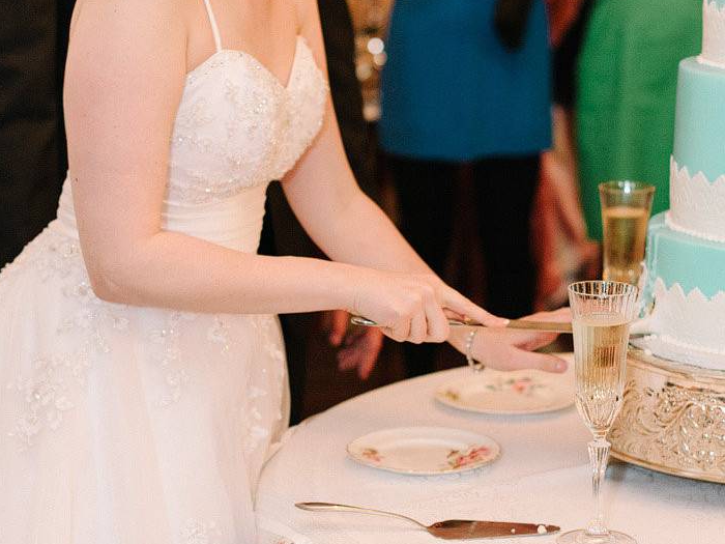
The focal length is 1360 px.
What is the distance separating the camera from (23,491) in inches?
69.6

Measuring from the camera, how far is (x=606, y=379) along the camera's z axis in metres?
1.56

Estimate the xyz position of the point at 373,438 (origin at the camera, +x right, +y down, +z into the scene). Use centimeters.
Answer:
(2, 24, 194)

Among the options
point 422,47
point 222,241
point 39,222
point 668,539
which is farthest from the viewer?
point 422,47

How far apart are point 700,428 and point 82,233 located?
82cm

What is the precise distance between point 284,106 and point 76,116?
0.35 meters

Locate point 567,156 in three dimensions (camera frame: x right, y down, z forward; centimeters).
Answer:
(73, -41, 482)

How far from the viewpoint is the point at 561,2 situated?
461cm

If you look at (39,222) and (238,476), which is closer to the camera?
(238,476)

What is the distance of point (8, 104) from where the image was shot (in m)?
2.41

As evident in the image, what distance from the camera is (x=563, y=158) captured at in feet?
15.8

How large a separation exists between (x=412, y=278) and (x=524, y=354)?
0.34 m

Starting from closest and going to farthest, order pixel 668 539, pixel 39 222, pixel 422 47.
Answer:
pixel 668 539 → pixel 39 222 → pixel 422 47

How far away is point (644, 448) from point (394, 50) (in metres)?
2.53

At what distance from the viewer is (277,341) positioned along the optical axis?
212 centimetres

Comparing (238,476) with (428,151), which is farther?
(428,151)

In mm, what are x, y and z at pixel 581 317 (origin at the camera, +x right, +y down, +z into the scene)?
(249, 52, 1544)

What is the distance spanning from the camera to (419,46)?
159 inches

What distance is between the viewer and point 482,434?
196cm

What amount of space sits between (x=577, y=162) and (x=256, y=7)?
2618mm

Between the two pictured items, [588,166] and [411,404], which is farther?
[588,166]

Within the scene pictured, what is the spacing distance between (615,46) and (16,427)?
2.65 m

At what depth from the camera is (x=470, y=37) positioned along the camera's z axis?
13.1ft
